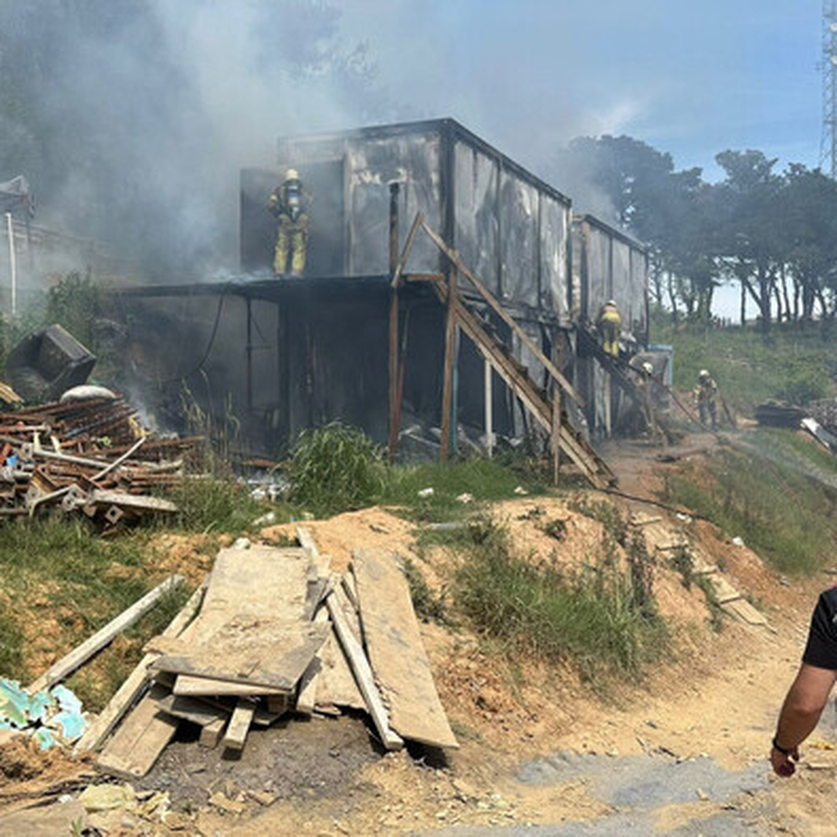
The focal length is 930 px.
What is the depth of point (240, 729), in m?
4.62
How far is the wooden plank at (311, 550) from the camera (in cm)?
689.3
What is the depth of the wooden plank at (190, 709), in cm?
476.2
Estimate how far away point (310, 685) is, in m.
5.04
